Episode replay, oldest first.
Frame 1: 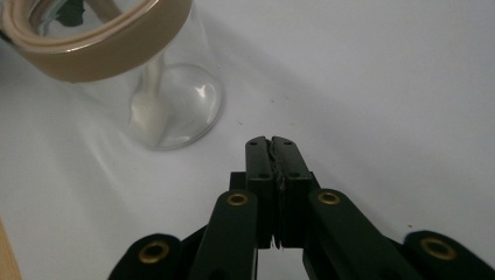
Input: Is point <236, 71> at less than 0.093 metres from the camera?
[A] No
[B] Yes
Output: A
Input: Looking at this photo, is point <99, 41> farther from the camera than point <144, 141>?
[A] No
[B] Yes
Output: A
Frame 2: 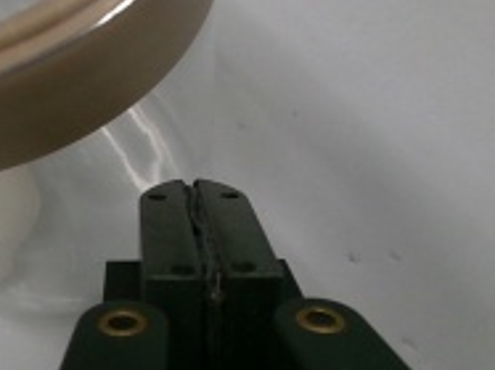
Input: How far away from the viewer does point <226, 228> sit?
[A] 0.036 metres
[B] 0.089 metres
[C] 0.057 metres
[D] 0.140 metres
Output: B
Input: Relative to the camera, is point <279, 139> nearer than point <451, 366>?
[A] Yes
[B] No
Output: B
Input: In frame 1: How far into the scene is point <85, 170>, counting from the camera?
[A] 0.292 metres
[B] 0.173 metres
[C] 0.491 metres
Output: B
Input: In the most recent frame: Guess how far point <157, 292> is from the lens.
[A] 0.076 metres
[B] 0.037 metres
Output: A
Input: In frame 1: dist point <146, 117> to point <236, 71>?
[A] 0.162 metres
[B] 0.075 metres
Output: B
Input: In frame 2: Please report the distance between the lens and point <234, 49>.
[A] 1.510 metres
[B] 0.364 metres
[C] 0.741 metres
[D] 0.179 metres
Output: D
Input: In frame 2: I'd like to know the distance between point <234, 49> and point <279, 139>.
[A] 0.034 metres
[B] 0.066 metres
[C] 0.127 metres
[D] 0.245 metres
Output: A
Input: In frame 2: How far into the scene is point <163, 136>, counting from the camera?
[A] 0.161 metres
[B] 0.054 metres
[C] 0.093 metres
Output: A
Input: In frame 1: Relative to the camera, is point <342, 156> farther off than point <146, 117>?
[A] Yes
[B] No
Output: B
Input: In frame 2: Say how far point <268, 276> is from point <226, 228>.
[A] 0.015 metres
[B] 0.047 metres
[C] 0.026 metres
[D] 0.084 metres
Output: A
